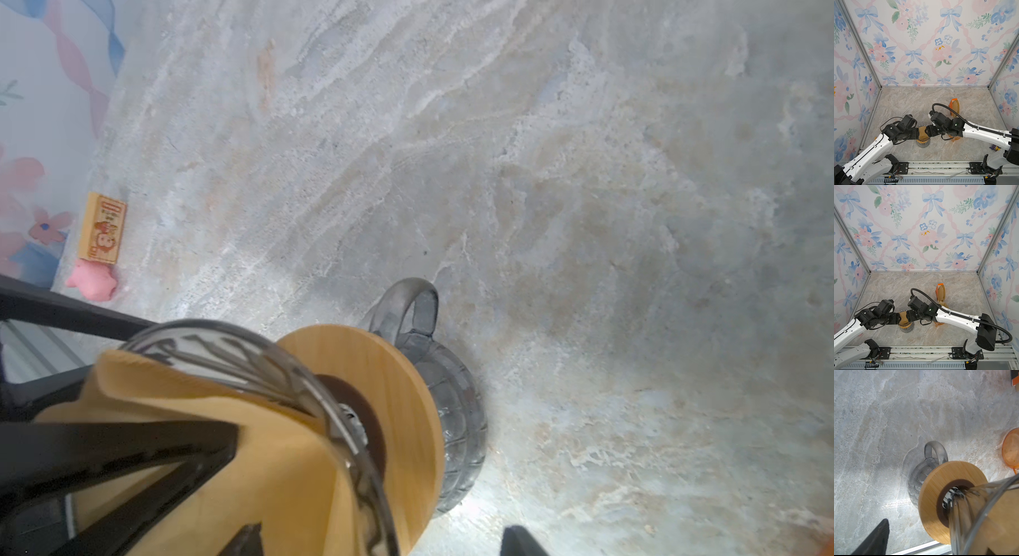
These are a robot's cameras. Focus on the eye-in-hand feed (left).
left or right the pink toy located at (93,279) ... Left
the wooden block located at (102,235) lateral offset from jaws ... Left 271 mm
the pink toy located at (93,279) z-depth ... 370 mm
